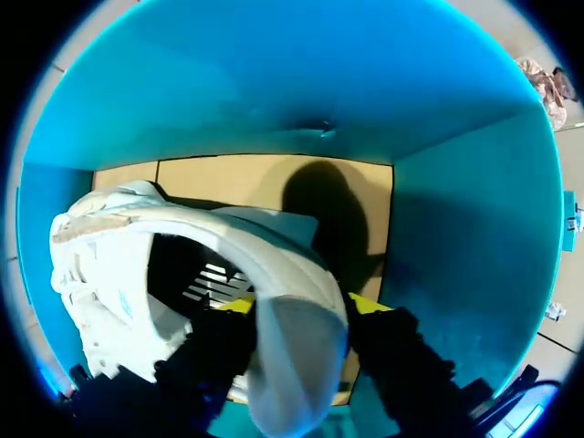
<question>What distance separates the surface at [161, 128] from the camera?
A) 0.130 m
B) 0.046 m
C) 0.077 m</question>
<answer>C) 0.077 m</answer>
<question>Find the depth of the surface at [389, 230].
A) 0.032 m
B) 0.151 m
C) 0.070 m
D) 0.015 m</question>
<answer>B) 0.151 m</answer>
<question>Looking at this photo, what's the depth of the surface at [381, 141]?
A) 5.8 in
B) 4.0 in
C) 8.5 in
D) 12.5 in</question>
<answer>B) 4.0 in</answer>
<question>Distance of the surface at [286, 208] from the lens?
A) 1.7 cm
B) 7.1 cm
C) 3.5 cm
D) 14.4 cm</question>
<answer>D) 14.4 cm</answer>
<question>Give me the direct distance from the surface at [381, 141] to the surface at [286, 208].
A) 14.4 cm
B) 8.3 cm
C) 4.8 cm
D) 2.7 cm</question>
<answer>B) 8.3 cm</answer>
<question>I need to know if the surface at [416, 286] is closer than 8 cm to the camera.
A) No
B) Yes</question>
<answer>A) No</answer>
